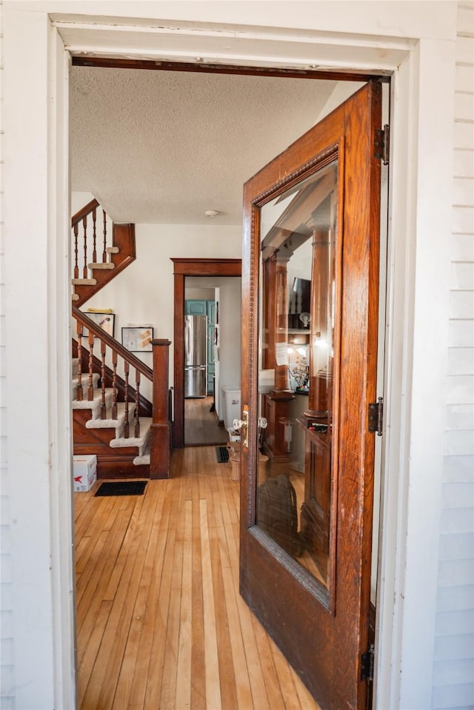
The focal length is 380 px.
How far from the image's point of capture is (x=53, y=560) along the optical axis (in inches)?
41.3

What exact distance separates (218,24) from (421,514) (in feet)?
4.72

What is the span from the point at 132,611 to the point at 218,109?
9.53ft

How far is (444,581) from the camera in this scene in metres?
1.13

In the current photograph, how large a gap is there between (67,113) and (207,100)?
150 centimetres

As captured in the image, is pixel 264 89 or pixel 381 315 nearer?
pixel 381 315

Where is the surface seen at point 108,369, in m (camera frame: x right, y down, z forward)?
(-1.51, 0.17, 4.50)

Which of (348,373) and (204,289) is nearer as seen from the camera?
(348,373)

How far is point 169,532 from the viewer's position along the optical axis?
2.75 m

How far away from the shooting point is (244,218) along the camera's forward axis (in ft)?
6.33

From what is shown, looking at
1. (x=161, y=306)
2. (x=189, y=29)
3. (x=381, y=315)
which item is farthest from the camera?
(x=161, y=306)

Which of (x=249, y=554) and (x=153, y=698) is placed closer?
(x=153, y=698)

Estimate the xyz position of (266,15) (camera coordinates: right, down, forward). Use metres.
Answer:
(0.08, -0.88, 0.99)

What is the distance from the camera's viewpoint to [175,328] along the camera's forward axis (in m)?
4.93

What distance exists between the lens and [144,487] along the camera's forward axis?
11.8ft

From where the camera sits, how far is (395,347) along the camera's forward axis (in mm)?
1105

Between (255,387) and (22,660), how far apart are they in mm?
1270

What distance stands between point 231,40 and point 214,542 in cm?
266

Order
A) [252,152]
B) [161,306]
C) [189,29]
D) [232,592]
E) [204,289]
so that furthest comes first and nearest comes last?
1. [204,289]
2. [161,306]
3. [252,152]
4. [232,592]
5. [189,29]

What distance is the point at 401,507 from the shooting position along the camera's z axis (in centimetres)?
109

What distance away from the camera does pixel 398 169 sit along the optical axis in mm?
1097

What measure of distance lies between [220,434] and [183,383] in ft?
3.83

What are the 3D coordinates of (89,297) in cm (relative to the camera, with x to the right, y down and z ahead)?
(-189, -74, 490)
